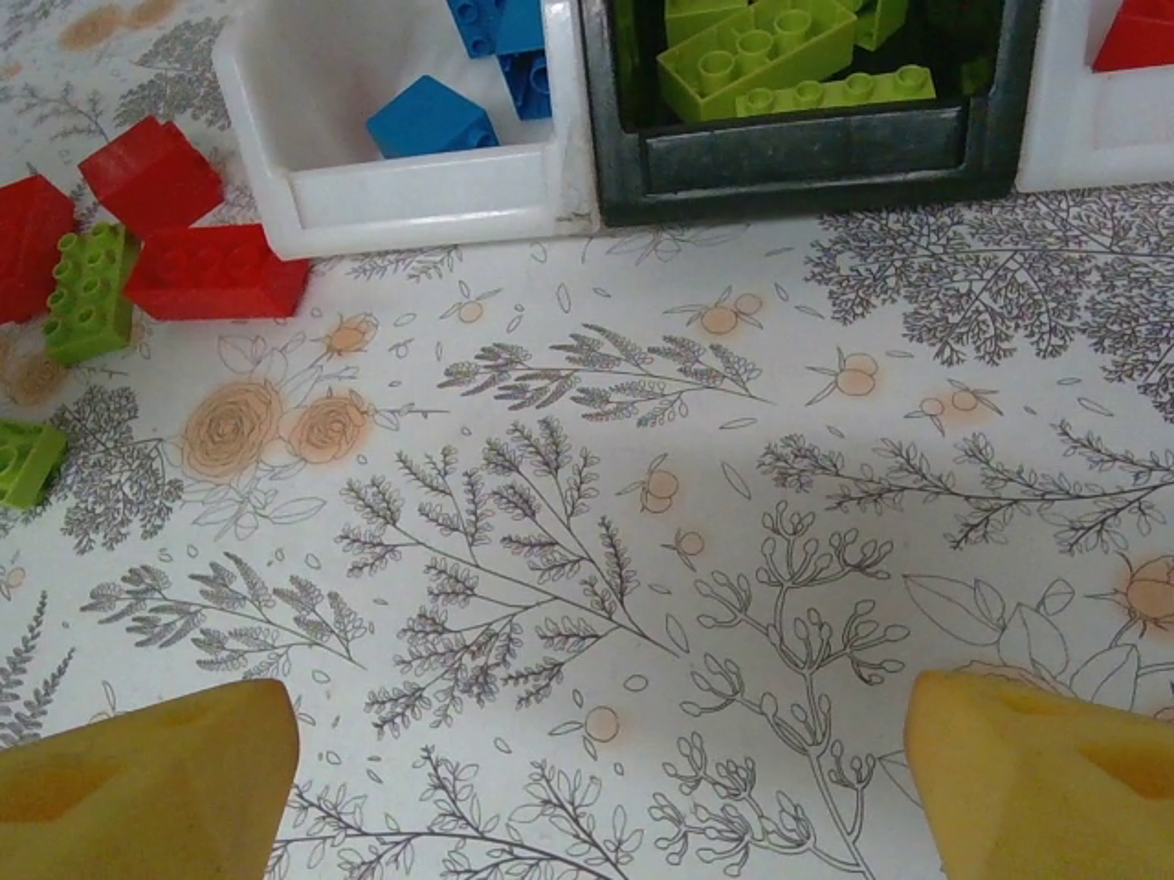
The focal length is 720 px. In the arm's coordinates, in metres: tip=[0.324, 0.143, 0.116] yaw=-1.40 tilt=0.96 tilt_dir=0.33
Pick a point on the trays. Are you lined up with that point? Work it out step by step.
Trays: at (808, 156)
Going straight down, the gripper lands at: (688, 766)
Offset right in the image ≈ 0.053 m
Offset up in the image ≈ 0.159 m
Image right, in the arm's axes = (cos(yaw), sin(yaw)) = (cos(-1.40), sin(-1.40)) = (0.170, -0.985)
Image up, in the arm's axes = (-sin(yaw), cos(yaw)) = (0.985, 0.170)
Move = offset right · image right + offset up · image up = 0.053 · (0.170, -0.985) + 0.159 · (0.985, 0.170) = (0.166, -0.025) m
Goal = tip + move = (0.324, 0.143) + (0.166, -0.025) = (0.490, 0.118) m
Length of the move = √(0.166² + (-0.025)²) = 0.168 m
Lined up (within 0.02 m)? 0.168 ≥ 0.02, so no
